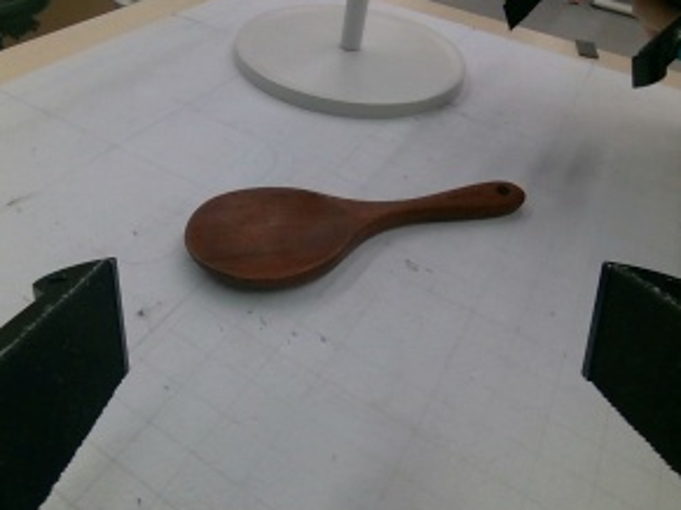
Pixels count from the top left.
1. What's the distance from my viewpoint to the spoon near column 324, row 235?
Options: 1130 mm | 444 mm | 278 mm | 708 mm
278 mm
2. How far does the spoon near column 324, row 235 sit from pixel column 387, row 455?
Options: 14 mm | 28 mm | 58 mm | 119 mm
119 mm
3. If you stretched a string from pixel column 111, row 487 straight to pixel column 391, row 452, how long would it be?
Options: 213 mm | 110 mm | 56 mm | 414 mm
110 mm
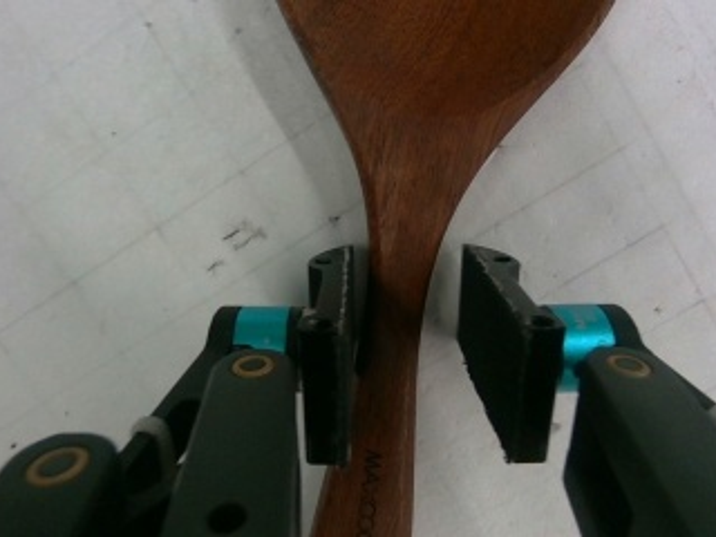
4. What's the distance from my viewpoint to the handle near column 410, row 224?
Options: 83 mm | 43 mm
83 mm
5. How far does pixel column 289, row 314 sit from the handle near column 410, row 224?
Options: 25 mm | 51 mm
25 mm
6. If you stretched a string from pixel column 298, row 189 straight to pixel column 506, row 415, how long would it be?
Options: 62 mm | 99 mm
62 mm
